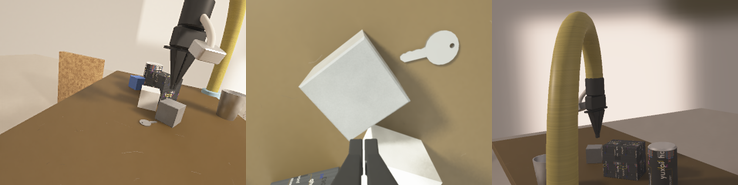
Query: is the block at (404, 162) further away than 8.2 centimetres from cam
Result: yes
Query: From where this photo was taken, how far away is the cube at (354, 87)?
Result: 12.4 centimetres
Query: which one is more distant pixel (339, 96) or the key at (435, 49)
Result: the key at (435, 49)
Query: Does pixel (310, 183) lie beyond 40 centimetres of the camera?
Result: no
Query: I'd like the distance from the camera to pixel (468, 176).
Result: 22.2 centimetres
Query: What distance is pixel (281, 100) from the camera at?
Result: 17.7 centimetres
